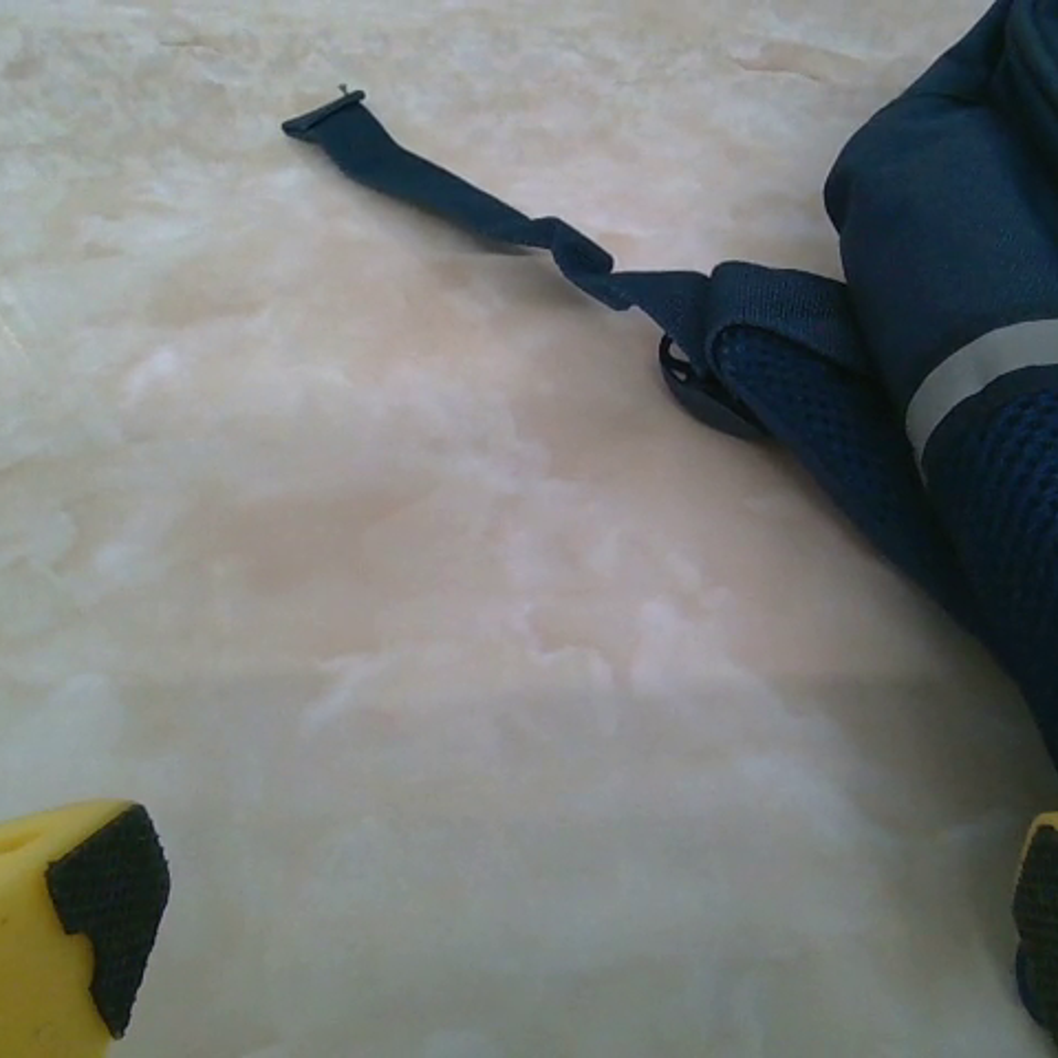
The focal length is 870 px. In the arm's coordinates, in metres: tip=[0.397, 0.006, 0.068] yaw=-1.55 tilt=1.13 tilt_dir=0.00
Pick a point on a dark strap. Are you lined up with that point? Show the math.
Dark strap: at (486, 210)
Spot straight below the gripper: (569, 968)
Offset right in the picture ≈ -0.028 m
Offset up in the picture ≈ 0.196 m
Picture right, in the arm's axes = (cos(yaw), sin(yaw)) = (cos(-1.55), sin(-1.55)) = (0.021, -1.000)
Picture up, in the arm's axes = (-sin(yaw), cos(yaw)) = (1.000, 0.021)
Move = offset right × picture right + offset up × picture up = -0.028 × (0.021, -1.000) + 0.196 × (1.000, 0.021) = (0.195, 0.032) m
New position = tip + move = (0.397, 0.006) + (0.195, 0.032) = (0.592, 0.038) m
Distance to move = √(0.195² + 0.032²) = 0.198 m
Lined up (within 0.02 m)? 0.198 ≥ 0.02, so no
